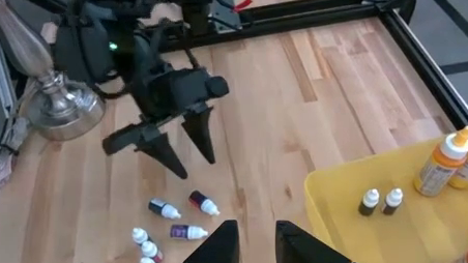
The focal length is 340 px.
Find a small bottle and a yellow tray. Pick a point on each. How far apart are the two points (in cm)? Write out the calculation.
Small bottle: pixel (445, 162), depth ≈ 39.4 cm
Yellow tray: pixel (420, 238), depth ≈ 42.4 cm
Offset in the image plane ≈ 9.6 cm
Depth offset = 42.4 - 39.4 = 3.0 cm
Distance = √(offset in the image plane² + depth offset²) = √(9.6² + 3.0²) = 10.1 cm
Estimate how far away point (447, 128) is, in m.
0.512
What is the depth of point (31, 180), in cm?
53.3
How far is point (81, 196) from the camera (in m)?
0.508
